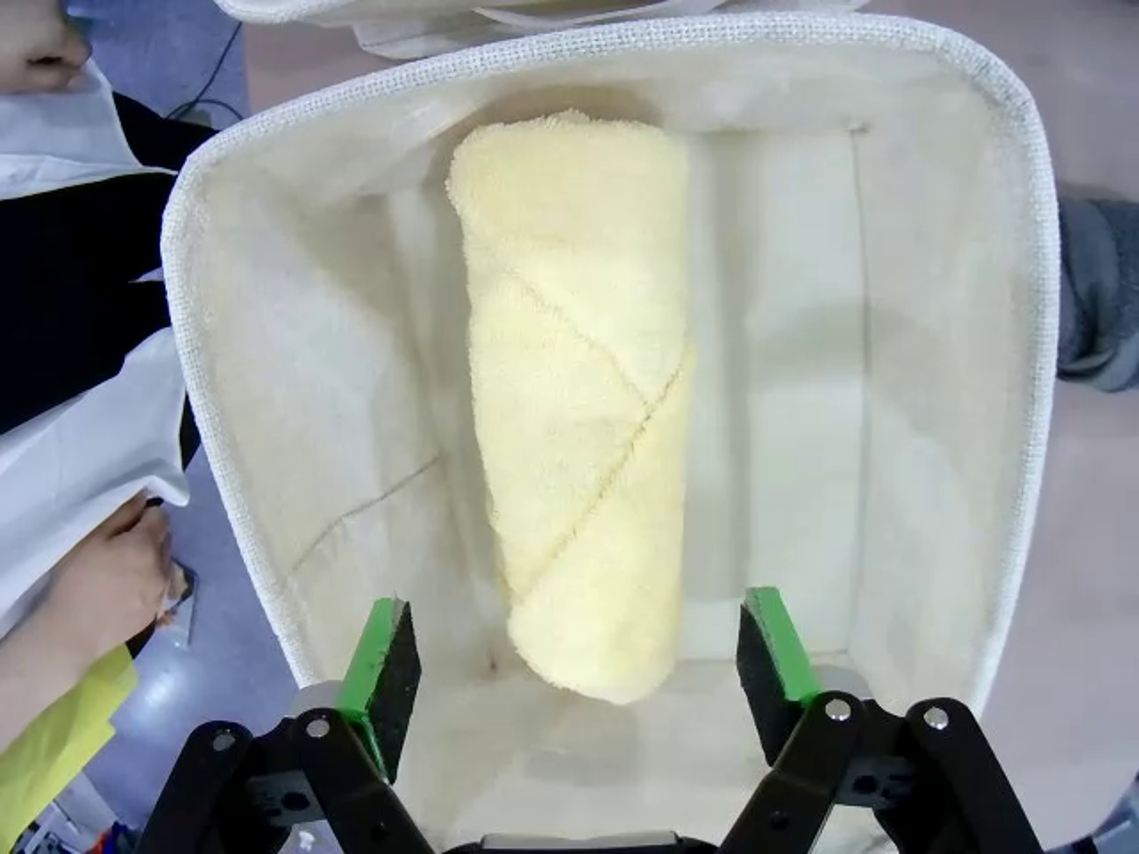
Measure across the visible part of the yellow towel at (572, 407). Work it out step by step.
Actual span ≈ 7.6 cm
Edge pixels: (473, 411), (688, 404)
Span in the image = √((688 − 473)² + (411 − 404)²) = 215 px
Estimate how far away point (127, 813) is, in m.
2.186
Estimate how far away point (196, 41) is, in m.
0.919
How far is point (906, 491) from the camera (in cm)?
22.8
